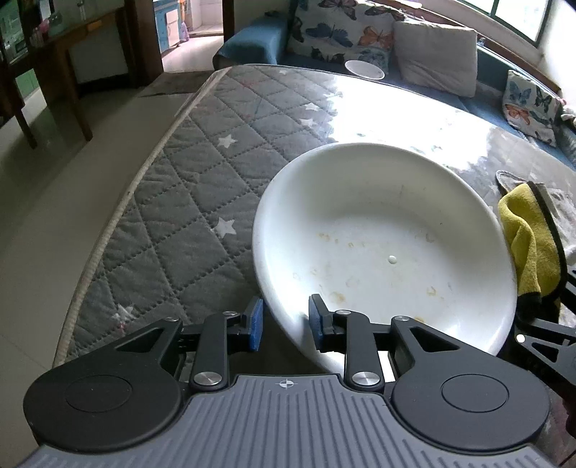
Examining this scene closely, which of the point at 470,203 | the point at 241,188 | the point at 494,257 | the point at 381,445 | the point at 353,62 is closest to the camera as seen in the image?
the point at 381,445

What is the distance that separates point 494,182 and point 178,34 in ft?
10.412

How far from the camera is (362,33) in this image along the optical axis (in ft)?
3.663

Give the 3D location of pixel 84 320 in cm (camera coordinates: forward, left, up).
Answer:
(16.8, 16.8, -7.0)

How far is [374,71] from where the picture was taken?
1.140 m

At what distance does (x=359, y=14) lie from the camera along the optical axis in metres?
1.029

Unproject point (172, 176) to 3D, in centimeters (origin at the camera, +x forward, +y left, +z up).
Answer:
(25.7, 11.8, 6.1)

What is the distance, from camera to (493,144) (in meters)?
0.357

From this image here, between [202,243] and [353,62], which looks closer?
[202,243]

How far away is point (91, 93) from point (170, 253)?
8.444 feet

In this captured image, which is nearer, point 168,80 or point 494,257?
point 494,257

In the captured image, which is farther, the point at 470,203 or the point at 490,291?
the point at 470,203

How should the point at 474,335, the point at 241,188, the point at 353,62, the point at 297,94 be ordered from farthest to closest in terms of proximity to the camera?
the point at 353,62 > the point at 297,94 > the point at 241,188 > the point at 474,335

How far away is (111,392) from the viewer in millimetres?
48

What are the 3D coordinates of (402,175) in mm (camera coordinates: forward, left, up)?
(217, -101, 53)

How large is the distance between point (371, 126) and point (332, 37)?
1248mm

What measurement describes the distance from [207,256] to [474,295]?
0.726 feet

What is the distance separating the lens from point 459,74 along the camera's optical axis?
114.6cm

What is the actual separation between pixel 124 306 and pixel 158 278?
0.038m

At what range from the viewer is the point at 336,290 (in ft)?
0.611

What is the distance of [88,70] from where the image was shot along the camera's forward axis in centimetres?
145.9

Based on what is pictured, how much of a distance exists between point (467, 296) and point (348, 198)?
0.431 ft

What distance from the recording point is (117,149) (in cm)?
125.9
